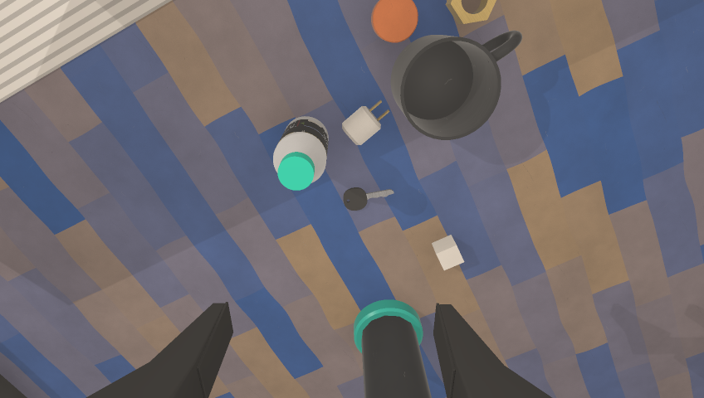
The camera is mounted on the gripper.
- does the cylinder fall within 0.76 m of gripper tips
= yep
- How far is it from the fingertips to the block? I need it in m. Digits only.
= 0.355
- Robot, how far forward along the gripper's pointing direction is the plug from your fingertips? I need it in m. Digits only.
= 0.299
- What is the two-direction offset between the gripper axis and the mug? I need it in m. Digits only. Count right and down as positive.
= [0.102, -0.022]
- How far forward, along the gripper's axis, is the mug from the tips of the jaws? I need it in m. Digits only.
= 0.324
- Is the gripper to the left of the bottle in the image?
= nope
- Quick sanity check: is the key closer than 0.4 m to the end effector tips?
= yep
- how far do the fingers have to go forward to get to the bottle
I need it in m. Digits only.
= 0.217
